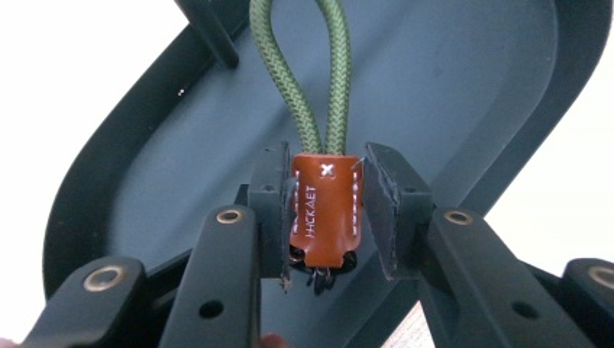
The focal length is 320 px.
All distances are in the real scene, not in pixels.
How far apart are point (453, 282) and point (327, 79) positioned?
133 millimetres

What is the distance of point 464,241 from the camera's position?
6.7cm

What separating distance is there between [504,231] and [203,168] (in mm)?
158

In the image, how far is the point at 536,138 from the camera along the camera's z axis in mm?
149

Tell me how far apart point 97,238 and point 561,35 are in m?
0.266

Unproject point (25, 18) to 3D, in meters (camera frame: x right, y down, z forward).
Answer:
(-0.168, -0.093, 0.187)

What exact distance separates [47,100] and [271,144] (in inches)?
5.29

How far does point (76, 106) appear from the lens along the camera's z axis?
17.9 centimetres

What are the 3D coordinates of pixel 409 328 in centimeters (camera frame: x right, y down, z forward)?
(5.0, 7.6, 15.4)

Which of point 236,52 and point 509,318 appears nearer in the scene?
point 509,318

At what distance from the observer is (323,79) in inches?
6.75

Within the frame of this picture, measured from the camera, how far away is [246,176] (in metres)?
0.168

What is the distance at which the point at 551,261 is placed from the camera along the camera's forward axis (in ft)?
0.502

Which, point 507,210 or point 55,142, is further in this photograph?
point 55,142

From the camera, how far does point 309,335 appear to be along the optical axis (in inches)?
6.12

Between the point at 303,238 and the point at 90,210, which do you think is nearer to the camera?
the point at 303,238

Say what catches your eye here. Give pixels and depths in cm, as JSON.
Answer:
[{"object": "dark oval plastic tray", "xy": [469, 93], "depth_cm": 16.5}]

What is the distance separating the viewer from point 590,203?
155 mm
